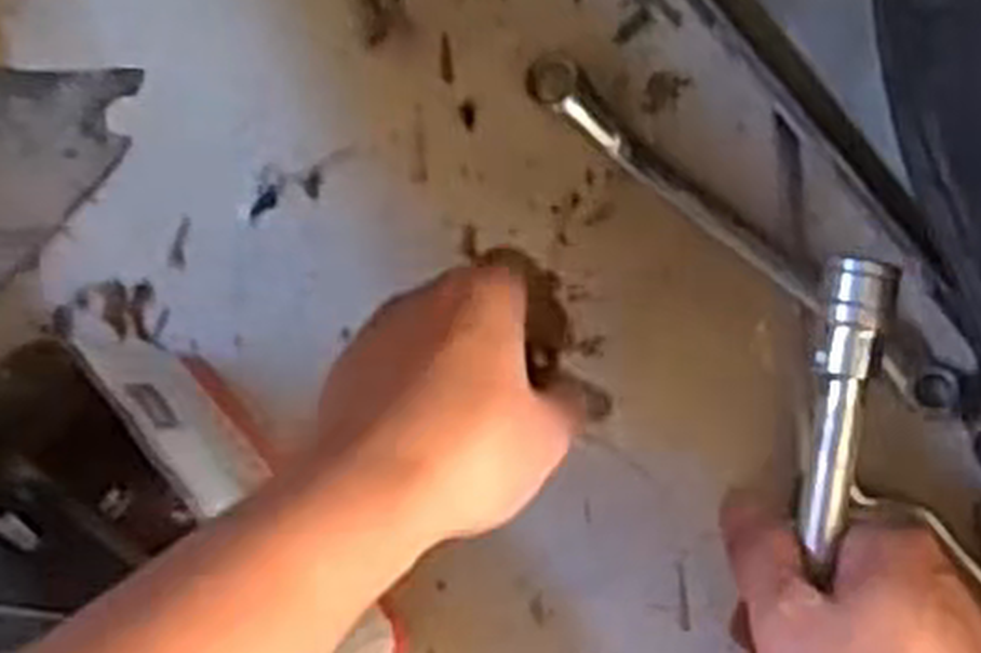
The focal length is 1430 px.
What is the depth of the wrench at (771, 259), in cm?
57.0
